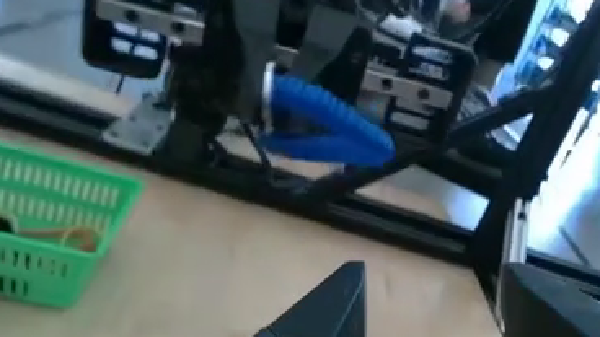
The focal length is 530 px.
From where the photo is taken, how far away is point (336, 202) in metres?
0.63

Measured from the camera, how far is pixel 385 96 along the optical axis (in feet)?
0.88

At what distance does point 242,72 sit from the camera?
0.686 ft

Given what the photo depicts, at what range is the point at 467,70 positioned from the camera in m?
0.26

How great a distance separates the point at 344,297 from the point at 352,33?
172 millimetres

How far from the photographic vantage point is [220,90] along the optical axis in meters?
0.25

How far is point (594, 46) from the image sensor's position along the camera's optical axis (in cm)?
50.2

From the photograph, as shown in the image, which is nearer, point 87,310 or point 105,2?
point 105,2

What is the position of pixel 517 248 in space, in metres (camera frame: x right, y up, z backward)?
(0.240, -0.088, -0.551)

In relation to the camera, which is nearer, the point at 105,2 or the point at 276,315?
the point at 105,2

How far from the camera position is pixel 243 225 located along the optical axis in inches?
21.57

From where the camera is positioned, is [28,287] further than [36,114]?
No

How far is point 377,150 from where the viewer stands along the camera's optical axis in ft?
0.58

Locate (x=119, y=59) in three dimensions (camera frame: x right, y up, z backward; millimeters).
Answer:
(-85, 52, -273)

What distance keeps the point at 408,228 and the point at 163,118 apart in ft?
1.04

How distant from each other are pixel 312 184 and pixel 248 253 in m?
0.13

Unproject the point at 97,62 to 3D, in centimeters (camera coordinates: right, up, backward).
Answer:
(-9.5, 5.0, -27.3)

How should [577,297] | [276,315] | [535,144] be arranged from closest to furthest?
1. [577,297]
2. [276,315]
3. [535,144]

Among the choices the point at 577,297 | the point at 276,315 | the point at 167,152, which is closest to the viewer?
the point at 577,297

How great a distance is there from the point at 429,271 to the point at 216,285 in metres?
0.25

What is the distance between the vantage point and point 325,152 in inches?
7.03

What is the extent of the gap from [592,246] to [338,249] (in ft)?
9.81

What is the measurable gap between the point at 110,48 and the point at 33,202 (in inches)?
9.01
